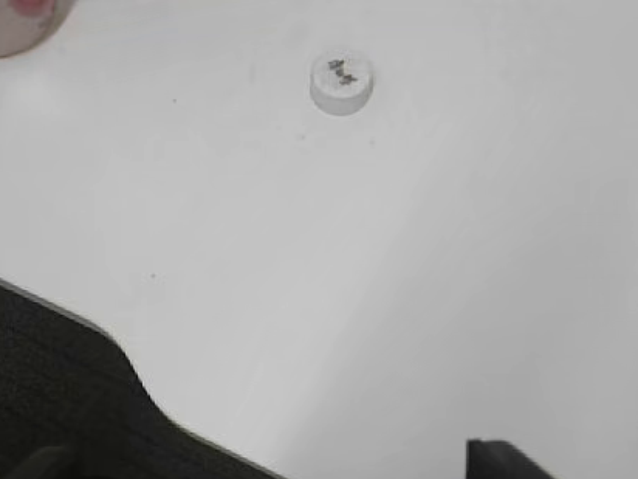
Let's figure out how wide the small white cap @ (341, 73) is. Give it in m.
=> About 0.028 m across.
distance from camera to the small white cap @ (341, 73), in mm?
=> 365 mm.
